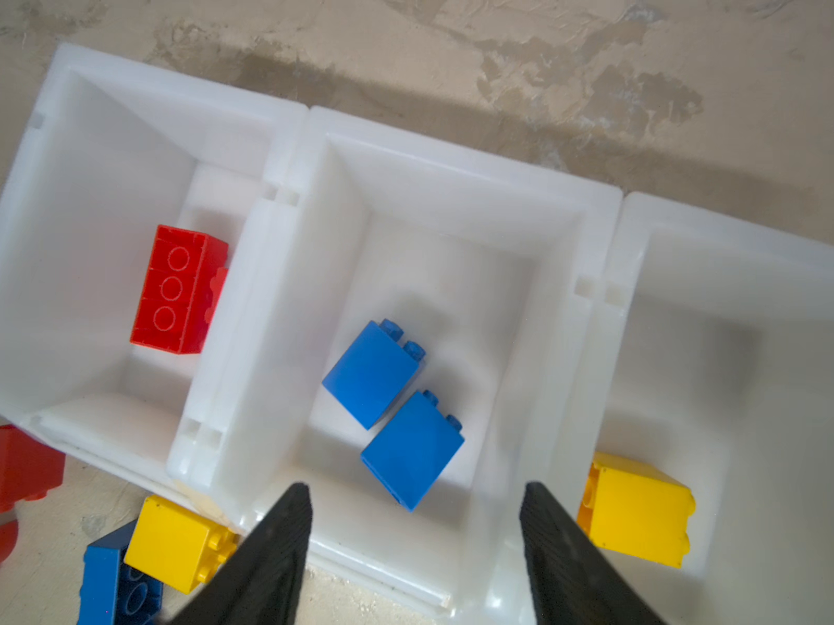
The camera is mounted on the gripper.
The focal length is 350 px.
Turning the picture 90 degrees anticlockwise into portrait, which half would hold the long red oblong brick seen at (187, 254), the bottom or top?
bottom
In Hebrew reading order, which of the blue block seen at (417, 444) or the long red oblong brick seen at (187, 254) would be read first?
the blue block
If you walked around to the far side and faced the camera, would the blue block seen at (417, 444) be on your right or left relative to the bigger yellow square brick seen at (180, 545)?
left
Turn the image a quarter turn anticlockwise: which of the long red oblong brick seen at (187, 254) or the bigger yellow square brick seen at (180, 545) is then nearer the left-hand edge?
the long red oblong brick
